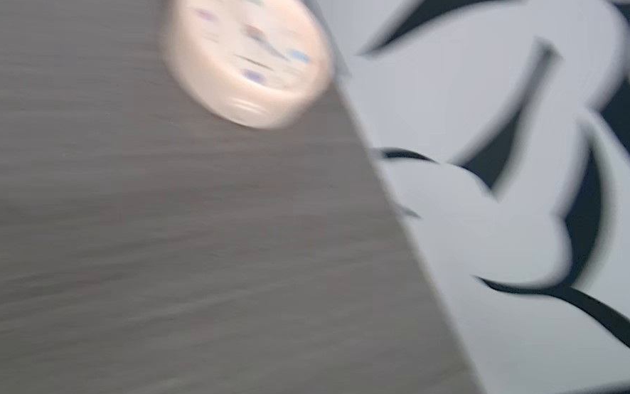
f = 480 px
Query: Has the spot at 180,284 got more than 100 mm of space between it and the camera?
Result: yes
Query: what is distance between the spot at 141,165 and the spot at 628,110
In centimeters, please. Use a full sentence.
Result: The spot at 628,110 lies at a distance from the spot at 141,165 of about 31.5 cm.
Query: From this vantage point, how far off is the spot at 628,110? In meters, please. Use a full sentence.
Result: The z-distance from the camera to the spot at 628,110 is 0.355 m.
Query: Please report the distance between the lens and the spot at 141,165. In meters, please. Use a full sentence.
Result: The spot at 141,165 sits 0.281 m from the camera.
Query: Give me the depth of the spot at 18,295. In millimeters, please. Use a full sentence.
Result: The spot at 18,295 sits 205 mm from the camera.
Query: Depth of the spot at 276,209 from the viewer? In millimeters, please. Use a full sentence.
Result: The spot at 276,209 is at a depth of 330 mm.
